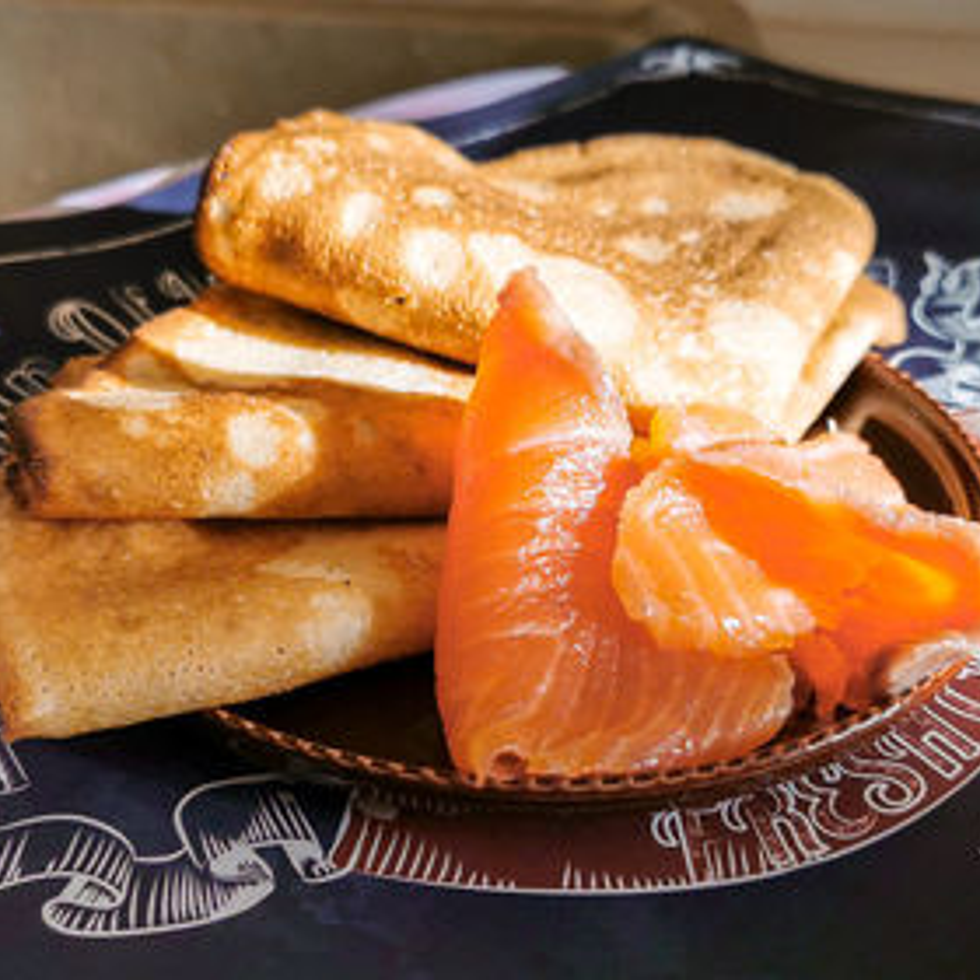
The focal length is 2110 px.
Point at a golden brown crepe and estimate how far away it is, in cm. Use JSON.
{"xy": [561, 211], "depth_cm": 45.3}
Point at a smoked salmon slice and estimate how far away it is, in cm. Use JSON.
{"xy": [561, 586], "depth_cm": 36.0}
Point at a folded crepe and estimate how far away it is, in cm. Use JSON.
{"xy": [288, 414], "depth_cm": 39.7}
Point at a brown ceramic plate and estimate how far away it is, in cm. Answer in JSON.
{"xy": [407, 691], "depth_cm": 38.1}
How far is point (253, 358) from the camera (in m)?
0.419
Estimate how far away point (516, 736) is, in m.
0.353
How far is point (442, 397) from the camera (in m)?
0.410
